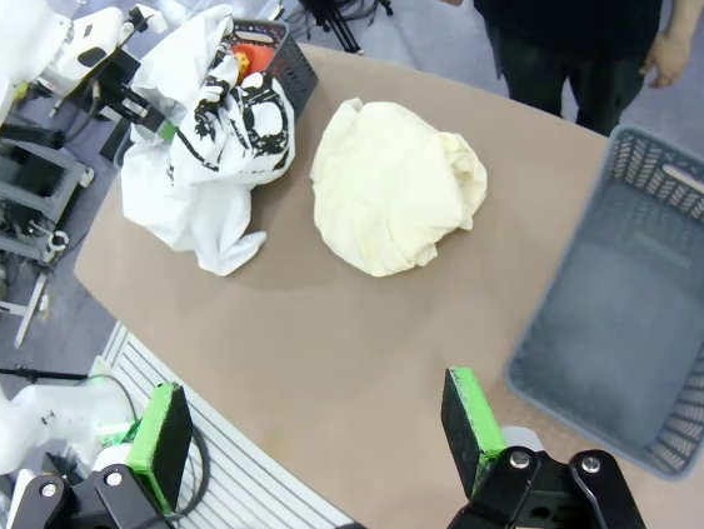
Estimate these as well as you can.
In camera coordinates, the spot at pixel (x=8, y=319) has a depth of 91.2 inches.
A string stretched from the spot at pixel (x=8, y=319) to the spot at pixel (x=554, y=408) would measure 121.3 inches.
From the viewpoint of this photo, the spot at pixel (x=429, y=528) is 19.6 inches away.
